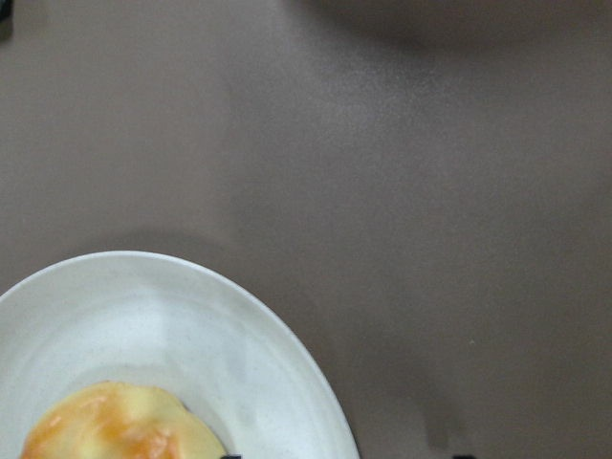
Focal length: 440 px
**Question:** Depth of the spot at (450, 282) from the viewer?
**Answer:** 179 millimeters, roughly.

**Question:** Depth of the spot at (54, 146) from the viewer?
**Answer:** 231 millimeters, roughly.

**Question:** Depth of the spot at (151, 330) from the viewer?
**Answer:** 196 millimeters, roughly.

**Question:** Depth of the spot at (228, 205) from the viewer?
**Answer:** 205 millimeters, roughly.

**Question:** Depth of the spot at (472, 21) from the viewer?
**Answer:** 189 millimeters, roughly.

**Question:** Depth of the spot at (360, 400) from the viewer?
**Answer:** 182 millimeters, roughly.

